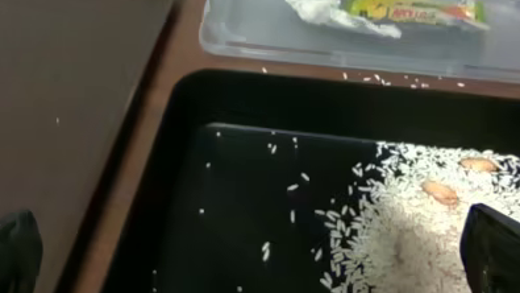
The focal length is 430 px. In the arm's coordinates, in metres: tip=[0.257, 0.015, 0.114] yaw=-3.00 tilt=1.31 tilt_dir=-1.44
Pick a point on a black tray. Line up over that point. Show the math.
Black tray: pixel (198, 248)
Where the gripper would land: below the image
Gap right in the image ≈ -0.022 m
Gap up in the image ≈ 0.069 m
Image right, in the arm's axes = (cos(yaw), sin(yaw)) = (cos(-3.00), sin(-3.00)) = (-0.990, -0.141)
Image up, in the arm's axes = (-sin(yaw), cos(yaw)) = (0.141, -0.990)
Move = gap right · image right + gap up · image up = -0.022 · (-0.990, -0.141) + 0.069 · (0.141, -0.990) = (0.032, -0.065) m
Goal = tip + move = (0.257, 0.015) + (0.032, -0.065) = (0.289, -0.050) m
Distance to move = √(0.032² + (-0.065)²) = 0.072 m
Lined up before the move (within 0.02 m)? 0.072 ≥ 0.02, so no
